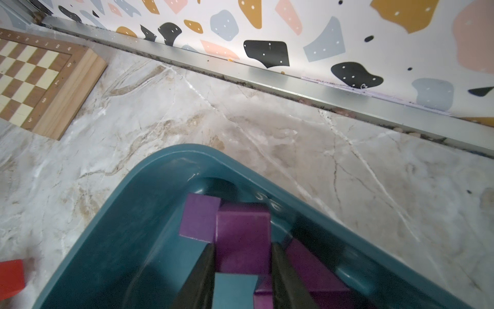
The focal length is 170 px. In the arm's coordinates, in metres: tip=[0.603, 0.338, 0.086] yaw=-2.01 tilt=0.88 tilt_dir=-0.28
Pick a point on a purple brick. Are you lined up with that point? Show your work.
Purple brick: pixel (242, 220)
Spot straight below the gripper: (244, 251)
Error right in the image ≈ 0.001 m
Error up in the image ≈ 0.015 m
Image right, in the arm's axes = (cos(yaw), sin(yaw)) = (cos(-2.01), sin(-2.01)) = (-0.425, -0.905)
Image up, in the arm's axes = (-sin(yaw), cos(yaw)) = (0.905, -0.425)
Move = error right × image right + error up × image up = 0.001 × (-0.425, -0.905) + 0.015 × (0.905, -0.425) = (0.013, -0.007) m
Goal = tip + move = (0.603, 0.338) + (0.013, -0.007) = (0.616, 0.331) m
Distance to move = √(0.013² + (-0.007)²) = 0.015 m
Lined up (within 0.02 m)? 0.015 < 0.02, so yes
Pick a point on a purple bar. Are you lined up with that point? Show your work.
Purple bar: pixel (198, 225)
Spot straight below the gripper: (244, 251)
Error right in the image ≈ -0.040 m
Error up in the image ≈ 0.012 m
Image right, in the arm's axes = (cos(yaw), sin(yaw)) = (cos(-2.01), sin(-2.01)) = (-0.425, -0.905)
Image up, in the arm's axes = (-sin(yaw), cos(yaw)) = (0.905, -0.425)
Move = error right × image right + error up × image up = -0.040 × (-0.425, -0.905) + 0.012 × (0.905, -0.425) = (0.028, 0.031) m
Goal = tip + move = (0.603, 0.338) + (0.028, 0.031) = (0.631, 0.369) m
Distance to move = √(0.028² + 0.031²) = 0.042 m
Lined up (within 0.02 m)? 0.042 ≥ 0.02, so no
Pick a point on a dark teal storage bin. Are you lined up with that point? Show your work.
Dark teal storage bin: pixel (127, 264)
Spot straight below the gripper: (244, 251)
Error right in the image ≈ -0.103 m
Error up in the image ≈ -0.014 m
Image right, in the arm's axes = (cos(yaw), sin(yaw)) = (cos(-2.01), sin(-2.01)) = (-0.425, -0.905)
Image up, in the arm's axes = (-sin(yaw), cos(yaw)) = (0.905, -0.425)
Move = error right × image right + error up × image up = -0.103 × (-0.425, -0.905) + (-0.014) × (0.905, -0.425) = (0.031, 0.099) m
Goal = tip + move = (0.603, 0.338) + (0.031, 0.099) = (0.634, 0.437) m
Distance to move = √(0.031² + 0.099²) = 0.104 m
Lined up (within 0.02 m)? 0.104 ≥ 0.02, so no
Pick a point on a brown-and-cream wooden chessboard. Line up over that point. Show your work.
Brown-and-cream wooden chessboard: pixel (50, 71)
Spot straight below the gripper: (244, 251)
Error right in the image ≈ -0.262 m
Error up in the image ≈ 0.186 m
Image right, in the arm's axes = (cos(yaw), sin(yaw)) = (cos(-2.01), sin(-2.01)) = (-0.425, -0.905)
Image up, in the arm's axes = (-sin(yaw), cos(yaw)) = (0.905, -0.425)
Move = error right × image right + error up × image up = -0.262 × (-0.425, -0.905) + 0.186 × (0.905, -0.425) = (0.280, 0.158) m
Goal = tip + move = (0.603, 0.338) + (0.280, 0.158) = (0.883, 0.496) m
Distance to move = √(0.280² + 0.158²) = 0.322 m
Lined up before moving (within 0.02 m)? 0.322 ≥ 0.02, so no
